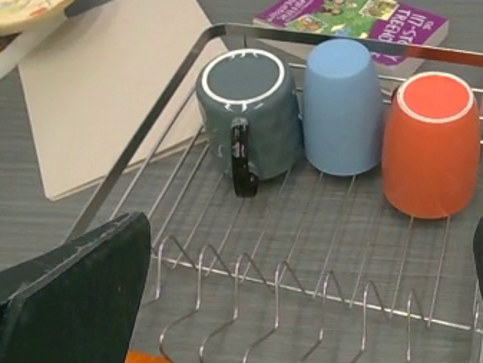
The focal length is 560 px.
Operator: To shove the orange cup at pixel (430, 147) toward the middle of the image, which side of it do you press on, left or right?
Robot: right
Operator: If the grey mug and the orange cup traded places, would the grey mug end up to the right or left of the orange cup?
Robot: right
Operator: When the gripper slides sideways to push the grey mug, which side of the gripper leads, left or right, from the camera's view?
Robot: left
